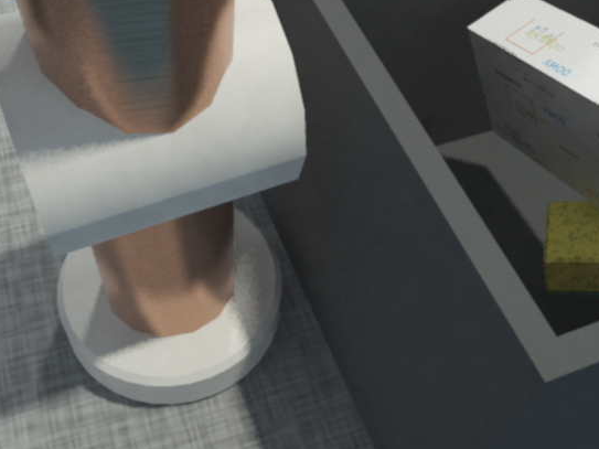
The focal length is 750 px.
The spot at pixel column 288, row 96 — depth? (Unit: cm) Answer in a sentence.

From the lens, the spot at pixel column 288, row 96 is about 30.8 centimeters away.

Check if the spot at pixel column 162, row 329 is closer to camera than the spot at pixel column 441, row 151. Return a boolean.

true

How far from the camera would you say the spot at pixel column 489, row 244 is? (Unit: cm) Answer in a sentence.

The range from the camera to the spot at pixel column 489, row 244 is 26.5 centimeters.

What's the camera's distance to the spot at pixel column 578, row 307? (Unit: cm) Answer in a sentence.

The distance from the camera to the spot at pixel column 578, row 307 is 50.5 centimeters.

